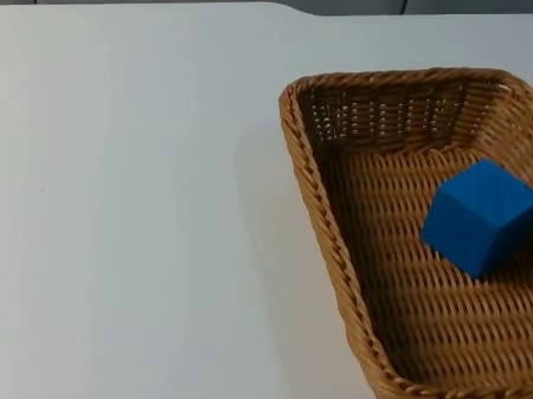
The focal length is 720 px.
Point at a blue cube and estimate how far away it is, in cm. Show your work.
Pixel: (481, 217)
Endpoints: (449, 259), (509, 173)
Size in pixels = √((509 - 449)² + (259 - 173)²) = 105 px
Physical size ≈ 6.9 cm
Depth = focal length × physical size / size in pixels = 720 × 6.9 / 105 = 47.3 cm
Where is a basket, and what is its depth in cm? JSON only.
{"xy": [332, 242], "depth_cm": 45.1}
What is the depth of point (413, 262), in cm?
51.0
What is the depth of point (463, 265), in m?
0.50
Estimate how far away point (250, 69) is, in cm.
68.1
